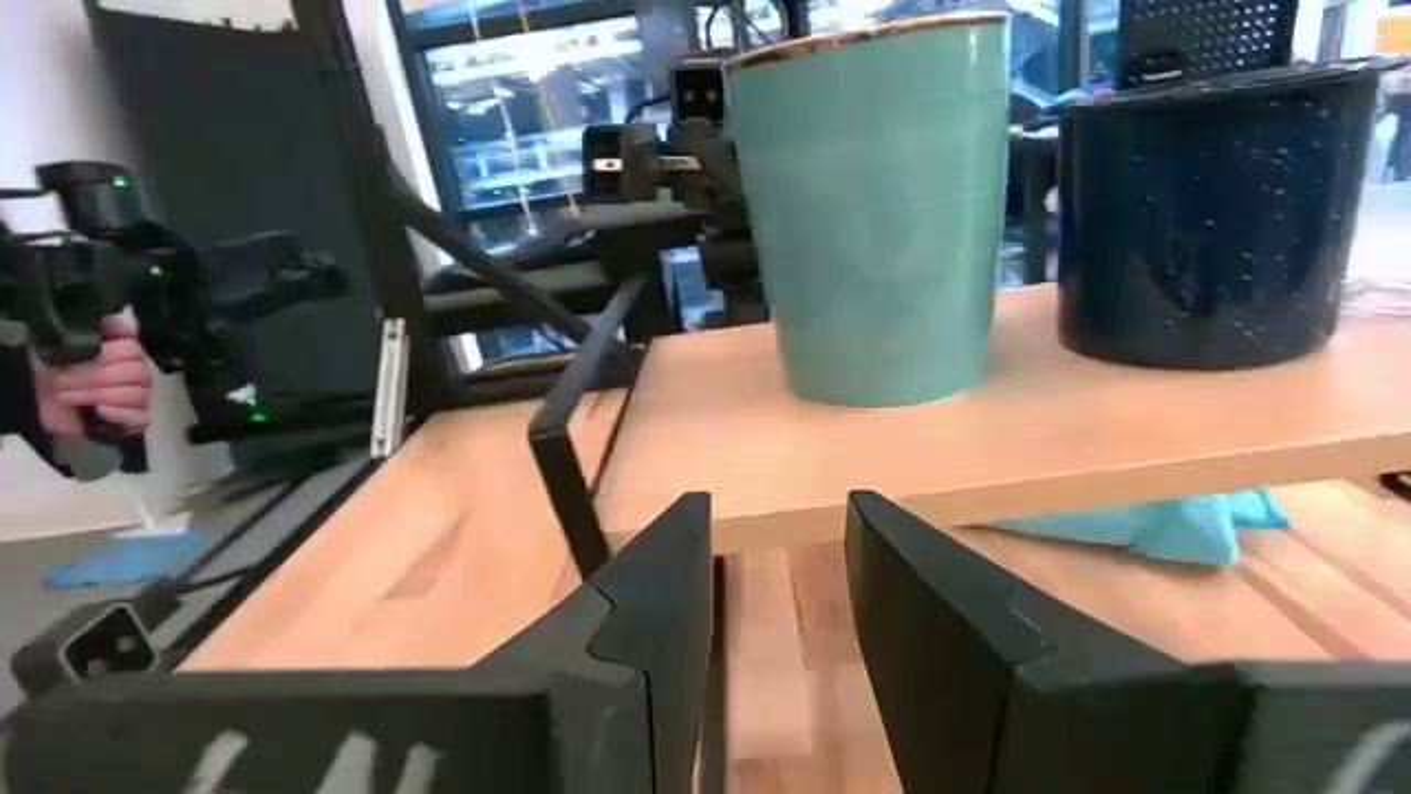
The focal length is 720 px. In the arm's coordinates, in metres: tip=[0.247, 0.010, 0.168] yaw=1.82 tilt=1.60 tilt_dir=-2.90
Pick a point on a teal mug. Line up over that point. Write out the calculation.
Teal mug: pixel (867, 210)
Spot straight below the gripper: below the picture
Error right in the picture ≈ 0.039 m
Error up in the picture ≈ 0.127 m
Picture right, in the arm's axes = (cos(yaw), sin(yaw)) = (cos(1.82), sin(1.82)) = (-0.247, 0.969)
Picture up, in the arm's axes = (-sin(yaw), cos(yaw)) = (-0.969, -0.247)
Move = error right × picture right + error up × picture up = 0.039 × (-0.247, 0.969) + 0.127 × (-0.969, -0.247) = (-0.133, 0.006) m
Target = tip + move = (0.247, 0.010) + (-0.133, 0.006) = (0.114, 0.016) m
Distance to move = √((-0.133)² + 0.006²) = 0.133 m
Lined up to begin with (within 0.02 m)? 0.133 ≥ 0.02, so no
